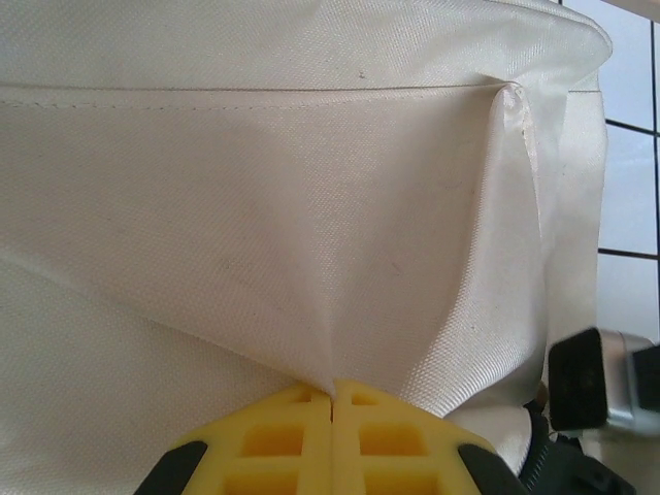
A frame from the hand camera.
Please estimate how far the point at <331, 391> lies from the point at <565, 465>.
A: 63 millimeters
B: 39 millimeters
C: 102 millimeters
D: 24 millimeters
C
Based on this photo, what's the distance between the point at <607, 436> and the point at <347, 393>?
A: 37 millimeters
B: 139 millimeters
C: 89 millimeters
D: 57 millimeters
B
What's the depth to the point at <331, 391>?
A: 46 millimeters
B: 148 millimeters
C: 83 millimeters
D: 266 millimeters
C
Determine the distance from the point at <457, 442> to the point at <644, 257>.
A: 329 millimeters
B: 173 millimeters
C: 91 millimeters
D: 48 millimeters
A
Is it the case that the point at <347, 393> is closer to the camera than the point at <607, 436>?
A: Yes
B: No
A
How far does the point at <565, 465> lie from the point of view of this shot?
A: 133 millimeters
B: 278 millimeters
A
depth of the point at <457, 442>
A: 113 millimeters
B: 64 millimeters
B
